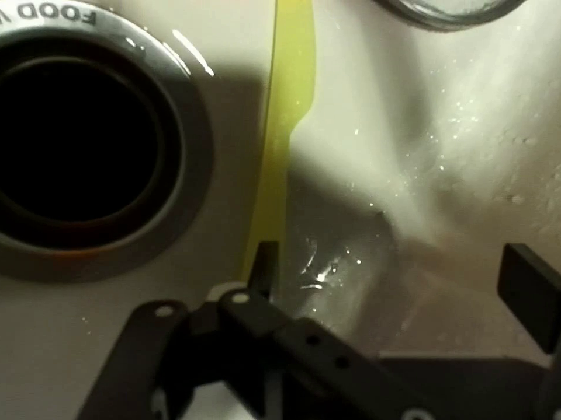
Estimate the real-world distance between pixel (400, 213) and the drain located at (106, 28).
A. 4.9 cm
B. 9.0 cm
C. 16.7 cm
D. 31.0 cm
C
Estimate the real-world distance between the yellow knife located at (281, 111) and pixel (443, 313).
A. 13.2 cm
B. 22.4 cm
A
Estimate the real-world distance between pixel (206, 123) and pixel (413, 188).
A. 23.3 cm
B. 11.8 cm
B
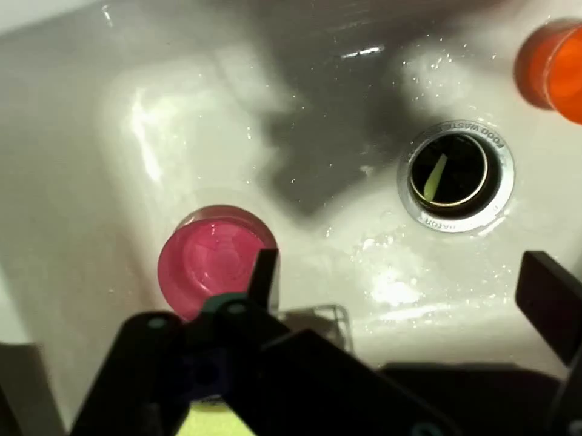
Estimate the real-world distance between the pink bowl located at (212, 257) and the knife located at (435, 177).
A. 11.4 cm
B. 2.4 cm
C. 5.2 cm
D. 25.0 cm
D
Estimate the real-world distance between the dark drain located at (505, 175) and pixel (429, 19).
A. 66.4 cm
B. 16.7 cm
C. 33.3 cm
B
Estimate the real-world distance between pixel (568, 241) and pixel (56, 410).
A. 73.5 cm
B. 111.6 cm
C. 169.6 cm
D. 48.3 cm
D
